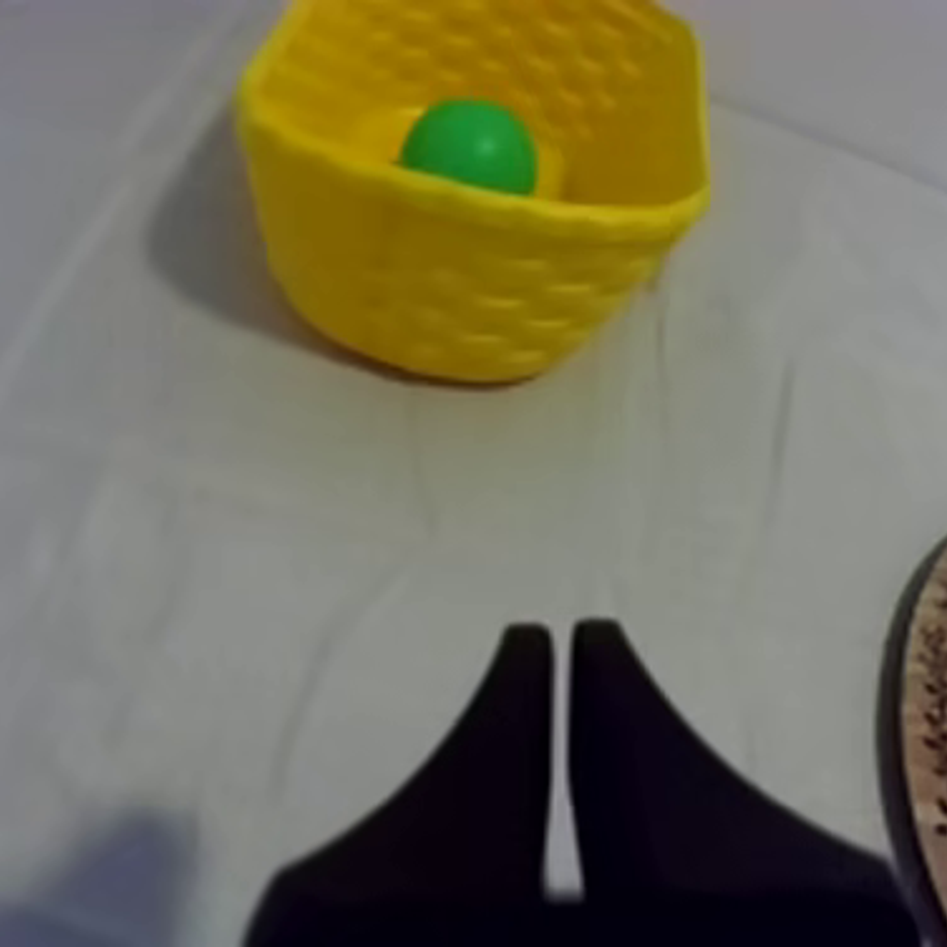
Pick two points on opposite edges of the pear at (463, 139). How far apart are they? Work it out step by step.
Physical size ≈ 6.0 cm
Edges: (412, 126), (534, 157)
Apparent size = √((534 − 412)² + (157 − 126)²) = 126 px
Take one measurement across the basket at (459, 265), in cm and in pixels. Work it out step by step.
Physical size ≈ 18.2 cm
Edges: (253, 192), (706, 192)
Apparent size = 706 − 253 = 453 px
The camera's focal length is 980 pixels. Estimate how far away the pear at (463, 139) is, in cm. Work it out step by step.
Distance = focal length × physical size ÷ apparent size = 980 × 6.0 ÷ 126 = 46.7 cm
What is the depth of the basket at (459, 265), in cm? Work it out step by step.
Distance = focal length × physical size ÷ apparent size = 980 × 18.2 ÷ 453 = 39.4 cm
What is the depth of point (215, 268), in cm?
45.3
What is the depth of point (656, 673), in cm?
37.8
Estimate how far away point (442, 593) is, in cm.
37.8
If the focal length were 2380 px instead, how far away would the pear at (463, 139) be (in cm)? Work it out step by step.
Distance = focal length × physical size ÷ apparent size = 2380 × 6.0 ÷ 126 = 113.3 cm
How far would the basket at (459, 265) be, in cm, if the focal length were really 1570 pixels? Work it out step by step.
Distance = focal length × physical size ÷ apparent size = 1570 × 18.2 ÷ 453 = 63.1 cm
